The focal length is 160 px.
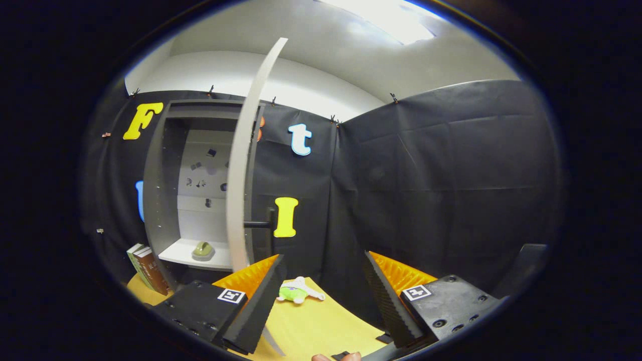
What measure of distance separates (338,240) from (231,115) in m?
1.202

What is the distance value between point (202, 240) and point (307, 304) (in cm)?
56.6

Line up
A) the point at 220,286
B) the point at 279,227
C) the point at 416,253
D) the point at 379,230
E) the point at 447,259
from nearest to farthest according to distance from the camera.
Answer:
the point at 220,286 < the point at 447,259 < the point at 416,253 < the point at 379,230 < the point at 279,227

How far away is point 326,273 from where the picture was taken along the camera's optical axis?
1.309 meters

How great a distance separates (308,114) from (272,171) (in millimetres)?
628

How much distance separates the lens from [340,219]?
1.265 m

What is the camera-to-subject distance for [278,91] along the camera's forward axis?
115.5cm

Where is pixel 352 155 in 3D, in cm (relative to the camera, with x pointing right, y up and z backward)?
(20.4, 27.2, -121.0)

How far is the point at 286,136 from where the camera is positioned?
1139 mm

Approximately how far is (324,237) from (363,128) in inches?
41.36

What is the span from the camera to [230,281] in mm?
83

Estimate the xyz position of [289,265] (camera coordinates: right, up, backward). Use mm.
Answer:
(-295, -749, -1194)

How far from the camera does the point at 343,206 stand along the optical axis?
49.86 inches

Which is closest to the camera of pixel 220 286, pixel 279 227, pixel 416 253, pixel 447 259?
pixel 220 286

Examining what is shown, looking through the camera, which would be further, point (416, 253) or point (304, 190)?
point (304, 190)

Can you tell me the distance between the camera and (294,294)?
1.751 feet

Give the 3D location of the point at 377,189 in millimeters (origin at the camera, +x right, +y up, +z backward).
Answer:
(319, -15, -962)

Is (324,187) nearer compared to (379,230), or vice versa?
(379,230)

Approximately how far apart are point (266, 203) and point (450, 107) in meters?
1.300

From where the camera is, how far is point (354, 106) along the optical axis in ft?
5.278

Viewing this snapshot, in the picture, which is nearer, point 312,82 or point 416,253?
point 416,253

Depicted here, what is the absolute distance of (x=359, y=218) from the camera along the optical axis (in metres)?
1.089

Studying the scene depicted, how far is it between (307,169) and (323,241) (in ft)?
2.304
